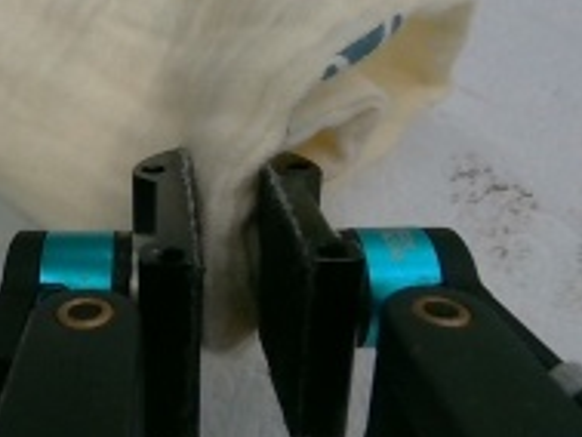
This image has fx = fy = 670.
Which has the larger distance to the camera, the point at (515, 226) or the point at (460, 327)?
The point at (515, 226).
Is the distance from the camera to the point at (229, 238) greater than the distance to the point at (565, 355)?
No.
Please report the distance between the lens and the point at (250, 244).
About 0.10 meters.
The point at (41, 75) — depth?
About 0.11 meters.
Distance of the point at (177, 383) from the lens?
About 0.08 meters.
Can you measure the point at (250, 244) to the point at (41, 75)?
About 0.05 meters.
